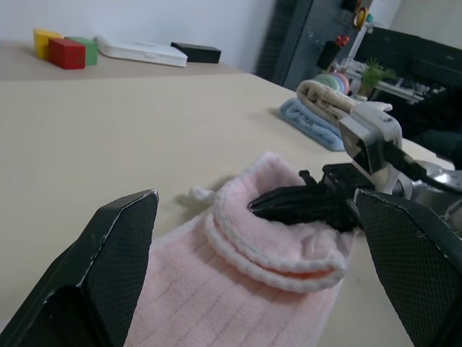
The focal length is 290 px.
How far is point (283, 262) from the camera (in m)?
0.191
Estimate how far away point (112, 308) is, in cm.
6.6
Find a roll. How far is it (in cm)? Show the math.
Location: (274, 249)
Endpoints: (157, 239), (340, 288)
Span in pixels = √((340 - 157)² + (288 - 239)²) = 189 px
Real span ≈ 13.6 cm
Depth = focal length × real span / span in pixels = 290 × 13.6 / 189 = 20.9 cm
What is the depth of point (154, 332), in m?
0.143
